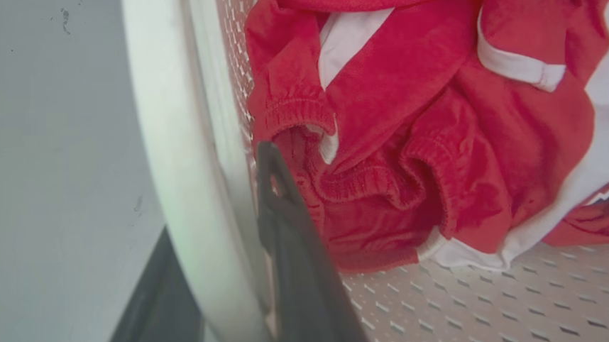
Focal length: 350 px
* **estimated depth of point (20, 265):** 26.8 cm
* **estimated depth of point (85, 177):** 27.6 cm
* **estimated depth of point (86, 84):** 27.6 cm
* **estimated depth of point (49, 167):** 27.2 cm
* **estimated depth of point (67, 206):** 27.3 cm
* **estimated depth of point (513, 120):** 19.8 cm
